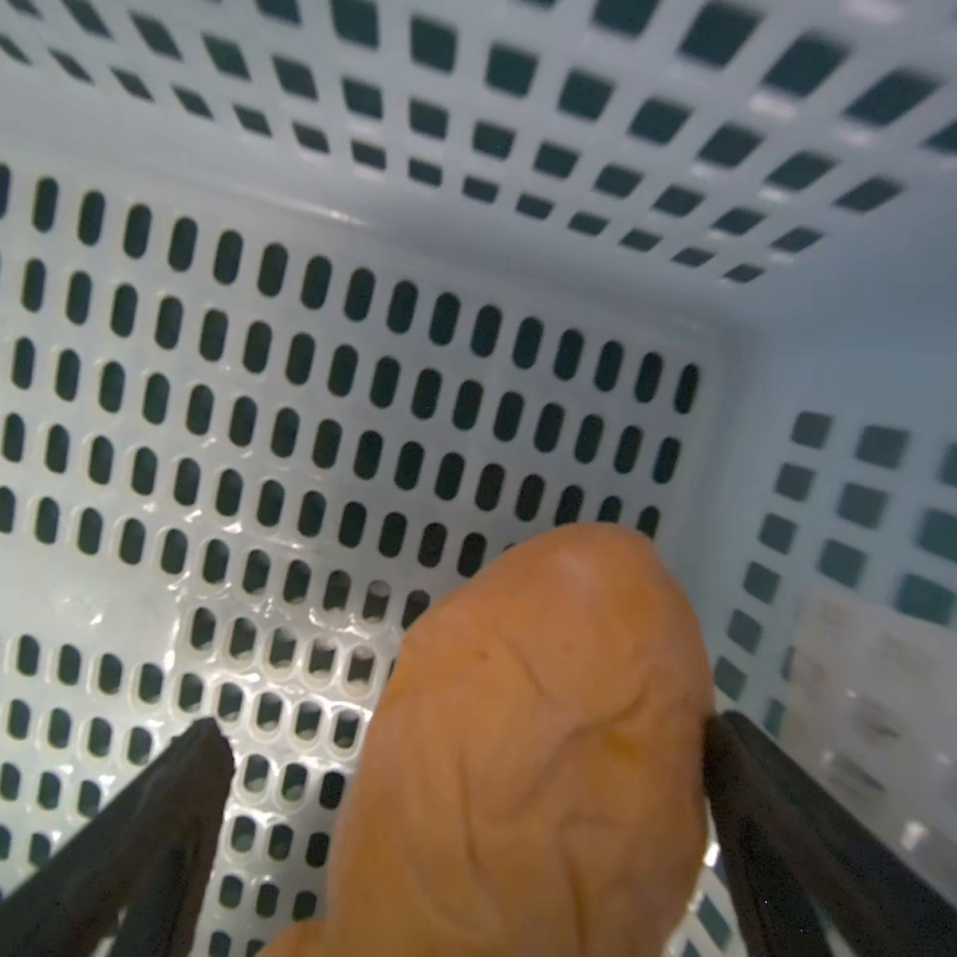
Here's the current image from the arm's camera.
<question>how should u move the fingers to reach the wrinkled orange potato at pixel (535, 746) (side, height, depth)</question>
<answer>0.012m to the right, then 0.012m up, then 0.006m back.</answer>
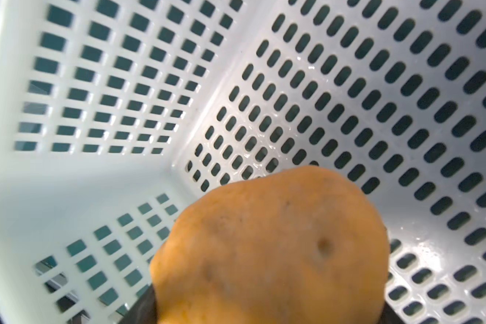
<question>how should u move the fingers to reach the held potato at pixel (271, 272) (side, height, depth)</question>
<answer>0.005m to the right, then 0.029m up, then 0.013m back.</answer>
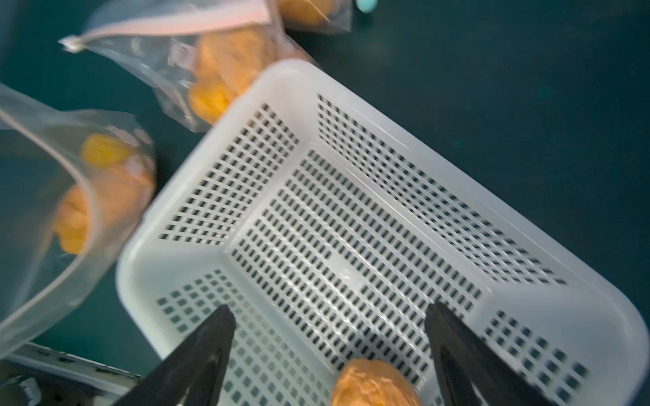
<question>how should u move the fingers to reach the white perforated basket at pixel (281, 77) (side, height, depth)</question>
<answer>0.045m to the left, then 0.083m up, then 0.188m forward.</answer>
